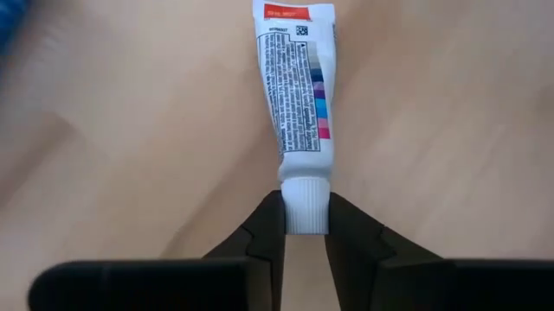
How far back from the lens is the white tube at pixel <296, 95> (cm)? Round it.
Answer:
Approx. 10 centimeters
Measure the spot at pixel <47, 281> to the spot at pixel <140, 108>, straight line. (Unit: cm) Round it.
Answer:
Approx. 11 centimeters
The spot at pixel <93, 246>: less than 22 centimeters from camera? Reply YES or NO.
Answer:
YES
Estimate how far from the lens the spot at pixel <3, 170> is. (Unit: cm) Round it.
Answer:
Approx. 12 centimeters
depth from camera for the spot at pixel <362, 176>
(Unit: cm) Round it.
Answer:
Approx. 12 centimeters
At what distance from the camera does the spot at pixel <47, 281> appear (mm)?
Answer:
Approx. 35 millimeters
